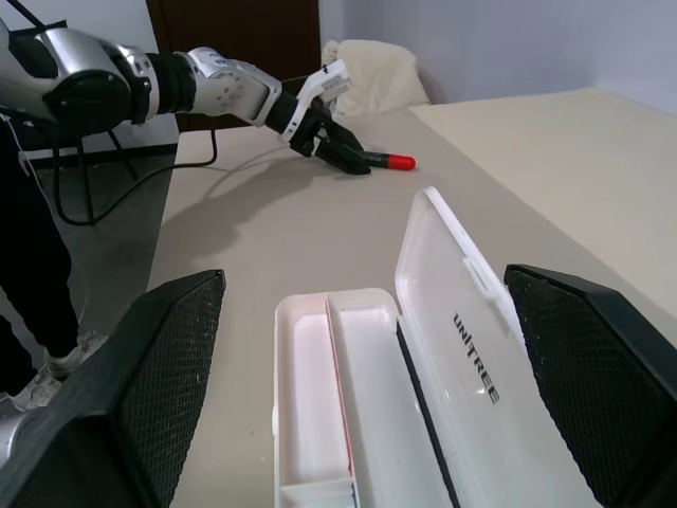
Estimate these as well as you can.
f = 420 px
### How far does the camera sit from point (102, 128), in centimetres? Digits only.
35.8

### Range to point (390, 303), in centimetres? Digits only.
32.0

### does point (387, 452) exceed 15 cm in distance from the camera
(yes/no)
Yes

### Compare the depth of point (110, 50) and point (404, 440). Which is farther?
point (110, 50)

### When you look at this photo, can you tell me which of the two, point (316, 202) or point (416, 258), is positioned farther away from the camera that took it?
point (316, 202)

